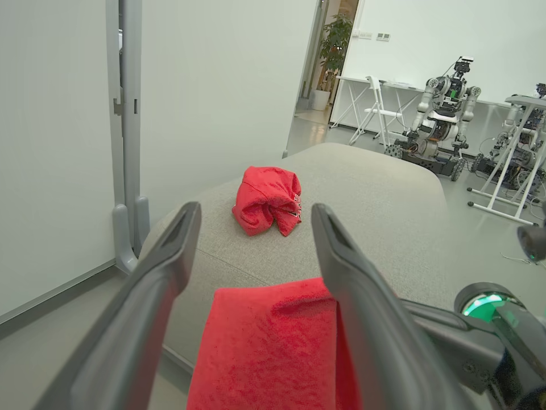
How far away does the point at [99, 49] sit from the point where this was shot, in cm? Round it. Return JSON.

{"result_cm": 51}

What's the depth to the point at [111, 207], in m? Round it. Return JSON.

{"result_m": 0.67}

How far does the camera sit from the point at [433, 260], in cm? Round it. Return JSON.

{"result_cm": 50}

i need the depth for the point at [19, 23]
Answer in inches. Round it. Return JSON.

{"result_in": 15}

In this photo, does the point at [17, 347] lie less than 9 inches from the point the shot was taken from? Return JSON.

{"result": false}

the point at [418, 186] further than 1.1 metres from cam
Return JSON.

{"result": false}

